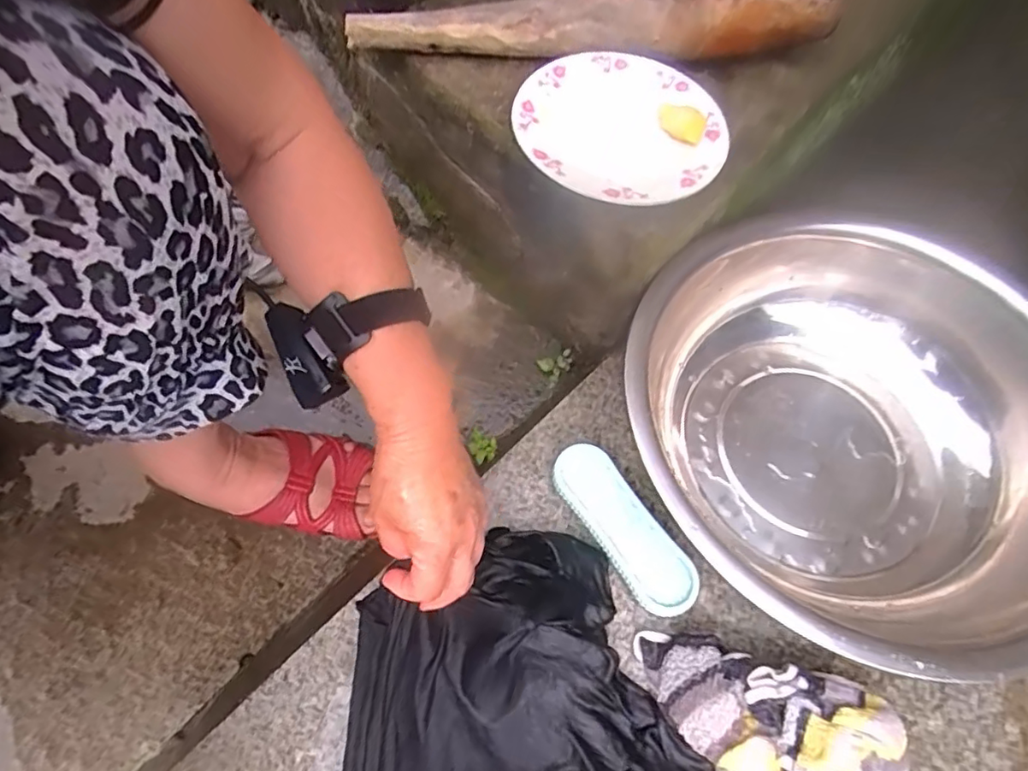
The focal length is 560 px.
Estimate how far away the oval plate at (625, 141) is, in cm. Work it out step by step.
Edge pixels: (512, 128), (728, 128)
Real span across the view ≈ 17.7 cm
Apparent span = 728 - 512 = 216 px
Depth = focal length × real span / apparent span = 560 × 17.7 / 216 = 45.9 cm
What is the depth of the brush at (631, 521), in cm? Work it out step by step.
Edge pixels: (562, 451), (688, 610)
Real span across the view ≈ 17.1 cm
Apparent span = √((688 - 562)² + (610 - 451)²) = 203 px
Depth = focal length × real span / apparent span = 560 × 17.1 / 203 = 47.2 cm
